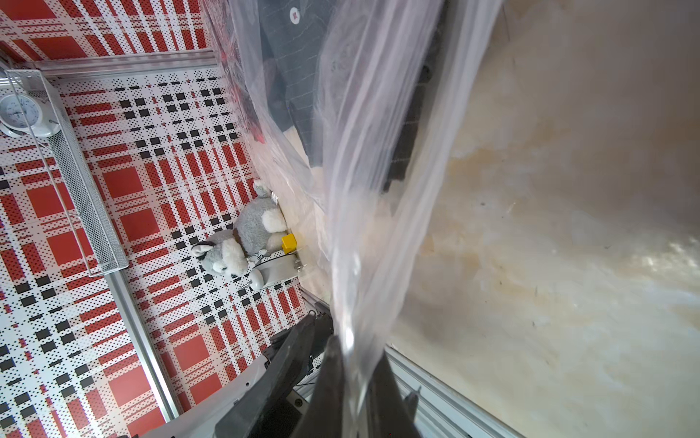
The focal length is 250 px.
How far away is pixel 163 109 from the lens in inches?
27.97

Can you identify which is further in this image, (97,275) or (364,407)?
(97,275)

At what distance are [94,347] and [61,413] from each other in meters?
0.138

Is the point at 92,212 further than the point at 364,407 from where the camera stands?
Yes

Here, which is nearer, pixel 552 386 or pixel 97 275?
pixel 552 386

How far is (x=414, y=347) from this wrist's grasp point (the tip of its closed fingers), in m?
0.204

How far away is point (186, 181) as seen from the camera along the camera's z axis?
0.722 m

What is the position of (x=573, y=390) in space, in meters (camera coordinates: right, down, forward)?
(0.122, 0.089, 0.134)

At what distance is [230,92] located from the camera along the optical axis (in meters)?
0.717

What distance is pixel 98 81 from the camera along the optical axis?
0.649m

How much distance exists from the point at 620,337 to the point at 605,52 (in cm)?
11.1

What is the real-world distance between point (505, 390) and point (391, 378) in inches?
6.38

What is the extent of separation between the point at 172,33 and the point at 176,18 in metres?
0.050

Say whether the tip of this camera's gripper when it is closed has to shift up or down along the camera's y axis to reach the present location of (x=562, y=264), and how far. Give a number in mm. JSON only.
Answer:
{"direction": "up", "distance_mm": 28}

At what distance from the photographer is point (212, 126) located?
2.502ft

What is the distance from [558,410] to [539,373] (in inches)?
0.83

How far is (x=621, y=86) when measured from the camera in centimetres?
8.7

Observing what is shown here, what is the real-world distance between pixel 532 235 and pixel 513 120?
0.182 ft

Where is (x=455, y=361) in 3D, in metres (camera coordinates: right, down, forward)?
(0.091, 0.119, 0.215)

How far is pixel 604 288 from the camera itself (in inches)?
4.29

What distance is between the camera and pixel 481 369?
19.0 cm

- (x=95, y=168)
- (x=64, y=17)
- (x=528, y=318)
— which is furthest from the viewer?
(x=95, y=168)

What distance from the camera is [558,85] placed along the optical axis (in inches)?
3.98

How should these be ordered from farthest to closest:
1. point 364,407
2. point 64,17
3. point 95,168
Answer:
point 95,168 > point 64,17 > point 364,407

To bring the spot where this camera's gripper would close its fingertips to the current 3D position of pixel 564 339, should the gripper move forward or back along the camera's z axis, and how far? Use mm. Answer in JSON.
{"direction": "forward", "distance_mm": 35}

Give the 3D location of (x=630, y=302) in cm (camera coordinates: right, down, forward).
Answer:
(11.7, 3.4, 10.3)

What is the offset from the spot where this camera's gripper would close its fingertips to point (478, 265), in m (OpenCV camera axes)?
(0.083, -0.020, 0.067)
